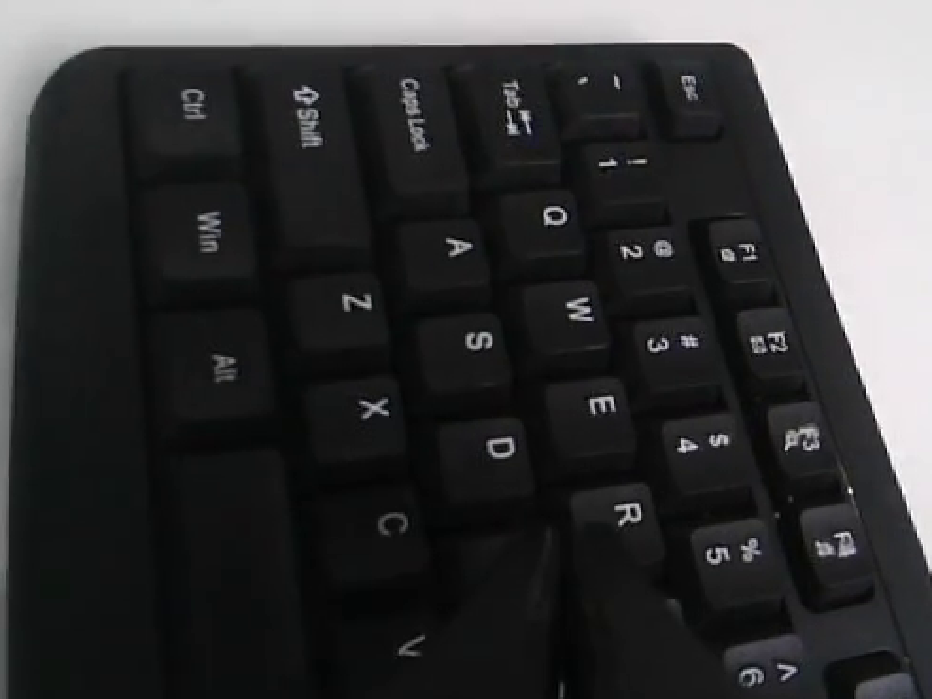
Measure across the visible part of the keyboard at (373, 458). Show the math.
True size ≈ 14.7 cm
Edge pixels: (12, 458), (887, 458)
Size in the image = 887 − 12 = 875 px
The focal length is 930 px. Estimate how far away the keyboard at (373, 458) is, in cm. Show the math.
Depth = focal length × true size / size in the image = 930 × 14.7 / 875 = 15.6 cm
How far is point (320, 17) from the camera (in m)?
0.20
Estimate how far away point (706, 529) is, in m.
0.15
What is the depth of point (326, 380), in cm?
15.0
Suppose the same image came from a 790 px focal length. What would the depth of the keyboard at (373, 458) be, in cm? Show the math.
Depth = focal length × true size / size in the image = 790 × 14.7 / 875 = 13.3 cm
